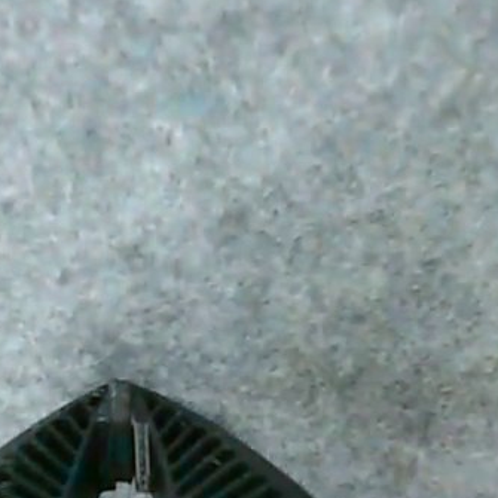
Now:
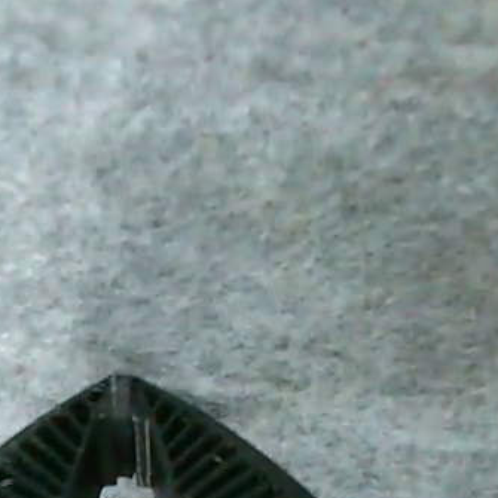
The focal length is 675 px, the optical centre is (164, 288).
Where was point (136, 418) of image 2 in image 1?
moved
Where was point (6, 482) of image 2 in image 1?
on the gripper
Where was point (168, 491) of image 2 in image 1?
on the gripper
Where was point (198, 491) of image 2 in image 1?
on the gripper
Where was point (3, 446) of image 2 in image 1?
on the gripper
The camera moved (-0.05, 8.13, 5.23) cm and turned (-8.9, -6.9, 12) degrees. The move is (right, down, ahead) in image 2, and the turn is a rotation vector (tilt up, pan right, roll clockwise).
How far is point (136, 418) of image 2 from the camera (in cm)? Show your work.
In image 1: it moved, so can't triangulate
Depth by eye ≈ 11.1 cm
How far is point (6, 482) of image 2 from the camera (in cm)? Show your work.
In image 1: it moves with the camera, so can't triangulate
Depth by eye ≈ 9.7 cm
